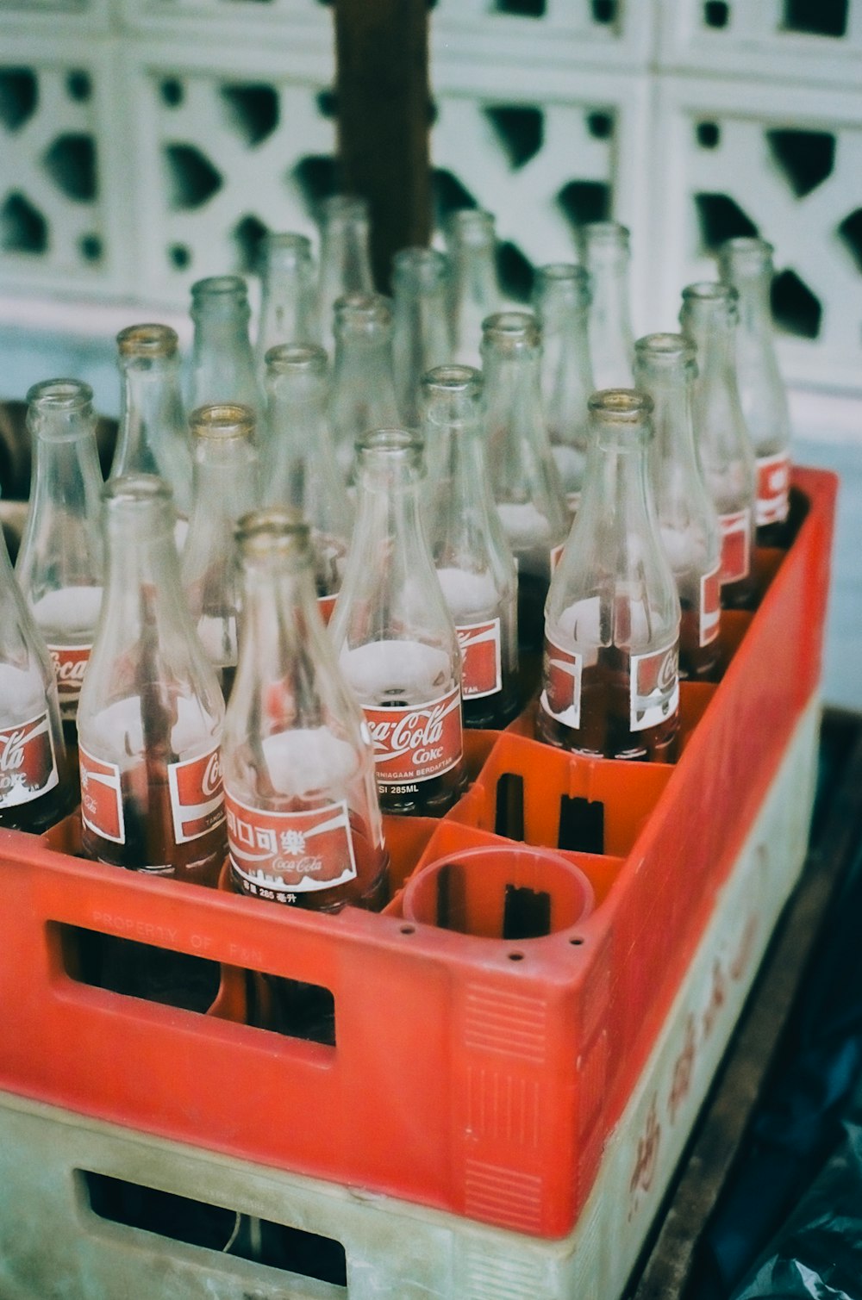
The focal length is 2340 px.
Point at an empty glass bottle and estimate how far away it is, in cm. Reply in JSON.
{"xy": [296, 738], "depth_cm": 95.0}
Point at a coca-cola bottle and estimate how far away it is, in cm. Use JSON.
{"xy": [148, 705], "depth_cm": 98.8}
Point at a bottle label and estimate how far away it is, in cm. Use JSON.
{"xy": [289, 849], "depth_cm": 94.3}
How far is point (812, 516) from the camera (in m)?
1.25
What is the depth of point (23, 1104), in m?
1.00
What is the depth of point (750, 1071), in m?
1.16
